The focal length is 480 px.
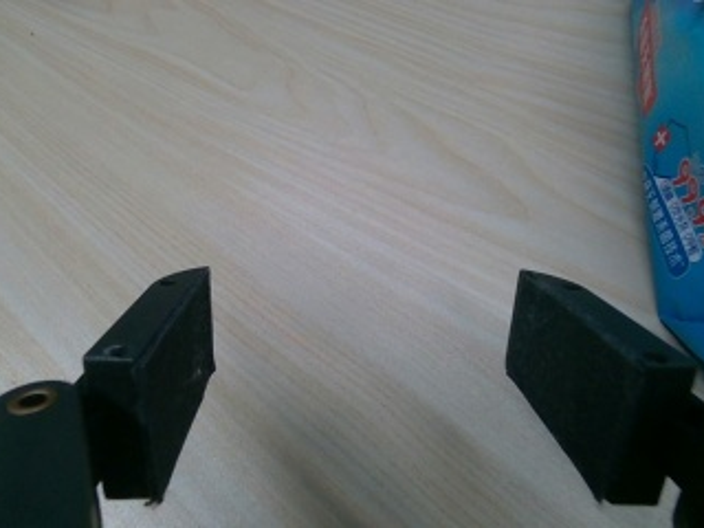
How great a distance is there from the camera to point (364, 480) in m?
0.116

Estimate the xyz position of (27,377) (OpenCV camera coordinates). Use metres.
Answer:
(-0.094, 0.033, 0.130)

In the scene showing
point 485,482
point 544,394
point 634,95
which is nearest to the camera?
point 544,394

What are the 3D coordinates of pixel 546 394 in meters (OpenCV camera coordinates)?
(0.035, 0.024, 0.089)

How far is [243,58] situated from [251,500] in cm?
18.6

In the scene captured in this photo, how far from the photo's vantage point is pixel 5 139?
18.8cm

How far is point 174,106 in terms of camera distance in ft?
0.651

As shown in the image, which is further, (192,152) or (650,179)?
(192,152)

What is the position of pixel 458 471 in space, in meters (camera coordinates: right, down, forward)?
(0.026, 0.050, 0.118)

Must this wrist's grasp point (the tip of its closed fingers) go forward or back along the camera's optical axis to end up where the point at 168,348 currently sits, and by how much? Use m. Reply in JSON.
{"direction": "back", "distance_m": 0.041}

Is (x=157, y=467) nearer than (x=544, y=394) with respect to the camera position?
Yes

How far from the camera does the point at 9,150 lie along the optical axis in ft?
0.604

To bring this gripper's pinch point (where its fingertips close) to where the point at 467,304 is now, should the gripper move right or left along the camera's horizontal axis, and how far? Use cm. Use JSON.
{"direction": "right", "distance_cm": 3.4}

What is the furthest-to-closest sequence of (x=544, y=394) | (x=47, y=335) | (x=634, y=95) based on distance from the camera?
(x=634, y=95), (x=47, y=335), (x=544, y=394)

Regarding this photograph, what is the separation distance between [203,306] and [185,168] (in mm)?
105

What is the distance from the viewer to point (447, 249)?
156 mm

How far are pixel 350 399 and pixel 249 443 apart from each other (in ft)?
0.094

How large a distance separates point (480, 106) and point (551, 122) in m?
0.027

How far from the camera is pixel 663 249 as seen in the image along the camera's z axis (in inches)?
5.58

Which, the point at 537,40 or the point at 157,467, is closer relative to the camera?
the point at 157,467

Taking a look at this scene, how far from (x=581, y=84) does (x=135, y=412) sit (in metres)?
0.208

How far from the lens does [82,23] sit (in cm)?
23.9

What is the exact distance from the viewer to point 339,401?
5.01 inches

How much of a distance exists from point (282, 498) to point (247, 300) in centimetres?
5.7

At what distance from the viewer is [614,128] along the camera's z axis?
0.187m

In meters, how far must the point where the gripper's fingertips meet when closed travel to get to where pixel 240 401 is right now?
0.045

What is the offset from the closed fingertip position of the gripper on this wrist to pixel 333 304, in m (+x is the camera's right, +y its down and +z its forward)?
(-0.006, 0.006, 0.031)
